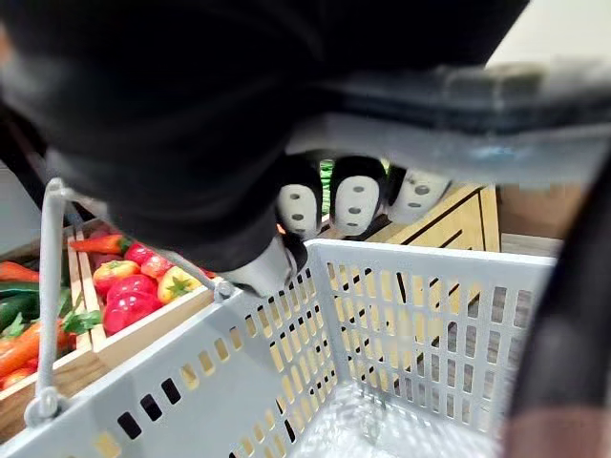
Q: Are the camera and the spot at 221,430 more than 500 millimeters apart? Write 1 for yes and 0 for no.
A: 0
Q: Could you estimate how far the spot at 351,400 is from the camera? A rough figure will do.
A: Approx. 328 millimeters
Q: Give me the depth of the spot at 271,256. A rough figure will do.
A: Approx. 96 millimeters
Q: Find the depth of the spot at 579,275. A rough figure will do.
A: Approx. 76 millimeters
Q: Work out how far the spot at 444,107 is from the camera's viewpoint. A rough figure will do.
A: Approx. 55 millimeters
